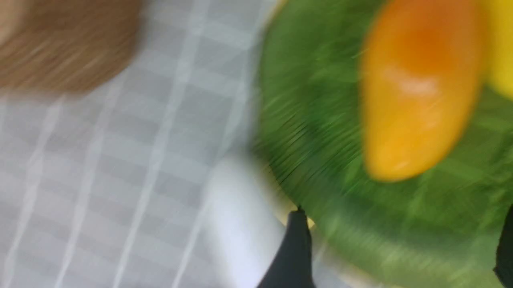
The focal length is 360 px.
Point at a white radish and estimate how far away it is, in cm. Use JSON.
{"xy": [241, 224], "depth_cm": 24.0}
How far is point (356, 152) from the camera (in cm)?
26.5
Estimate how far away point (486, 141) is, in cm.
25.0
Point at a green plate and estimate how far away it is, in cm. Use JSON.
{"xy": [320, 120], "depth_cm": 26.7}
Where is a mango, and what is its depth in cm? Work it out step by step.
Pixel: (416, 88)
Edge pixels: (362, 90), (478, 90)
Apparent size = 478 - 362 = 116 px
Physical size ~ 6.5 cm
Depth = focal length * physical size / apparent size = 360 * 6.5 / 116 = 20.2 cm
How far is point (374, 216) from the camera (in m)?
0.267
